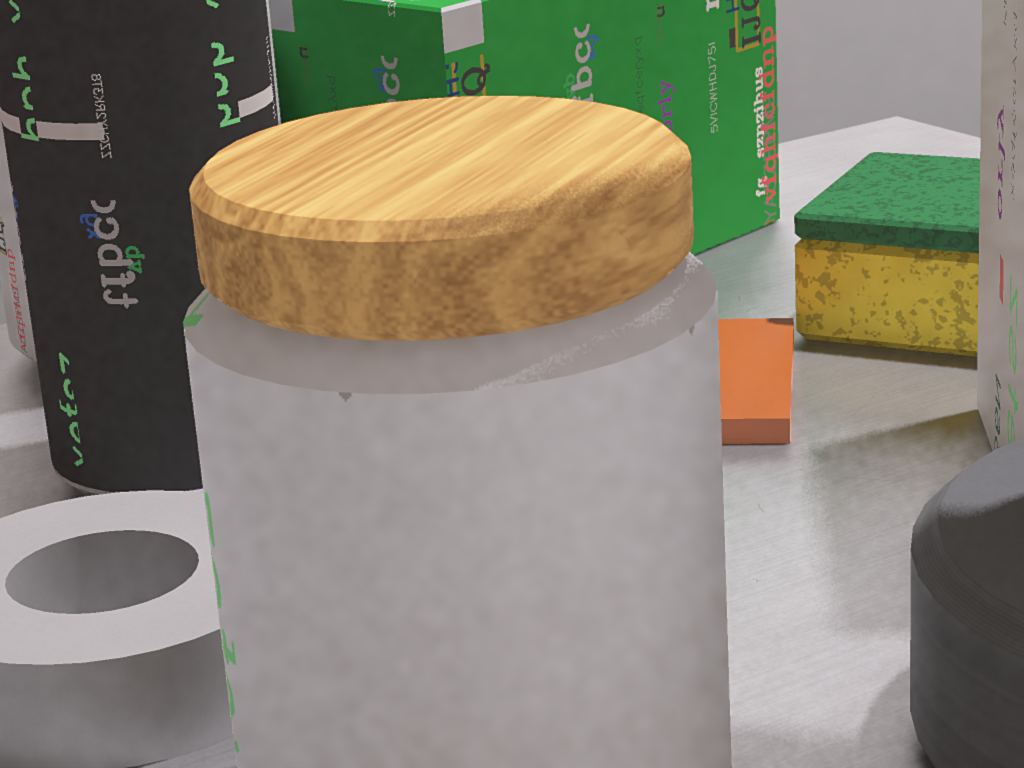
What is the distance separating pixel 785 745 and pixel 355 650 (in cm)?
9.0

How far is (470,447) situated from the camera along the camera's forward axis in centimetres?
26.5

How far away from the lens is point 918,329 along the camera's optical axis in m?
0.493

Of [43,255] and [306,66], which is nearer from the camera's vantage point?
[43,255]

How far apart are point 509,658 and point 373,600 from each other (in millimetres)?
18

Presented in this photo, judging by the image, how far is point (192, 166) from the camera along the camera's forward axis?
41.4cm

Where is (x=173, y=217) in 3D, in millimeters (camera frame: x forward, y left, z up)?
(416, 63, 31)

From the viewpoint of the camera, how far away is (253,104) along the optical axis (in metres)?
0.421

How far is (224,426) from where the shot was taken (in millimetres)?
279

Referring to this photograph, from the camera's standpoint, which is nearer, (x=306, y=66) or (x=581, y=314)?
(x=581, y=314)

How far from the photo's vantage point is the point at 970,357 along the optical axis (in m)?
0.491

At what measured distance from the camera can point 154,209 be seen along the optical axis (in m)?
0.414

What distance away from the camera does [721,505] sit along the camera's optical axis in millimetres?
299

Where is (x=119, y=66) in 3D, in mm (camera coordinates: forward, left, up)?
(404, 72, 58)

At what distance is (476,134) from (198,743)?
0.113 m

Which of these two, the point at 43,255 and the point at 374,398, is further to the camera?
the point at 43,255

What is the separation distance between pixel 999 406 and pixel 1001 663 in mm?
134
